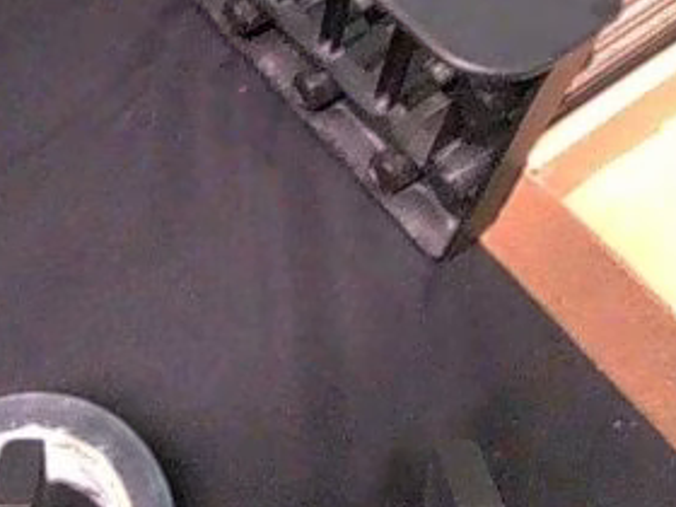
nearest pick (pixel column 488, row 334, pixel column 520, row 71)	pixel column 520, row 71
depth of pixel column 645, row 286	8.4 inches
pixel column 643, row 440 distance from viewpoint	9.3 inches
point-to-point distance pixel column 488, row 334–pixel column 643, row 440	1.6 inches
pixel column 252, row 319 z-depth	9.4 inches
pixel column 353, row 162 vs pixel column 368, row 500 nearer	pixel column 368, row 500
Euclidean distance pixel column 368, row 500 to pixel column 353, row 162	3.5 inches
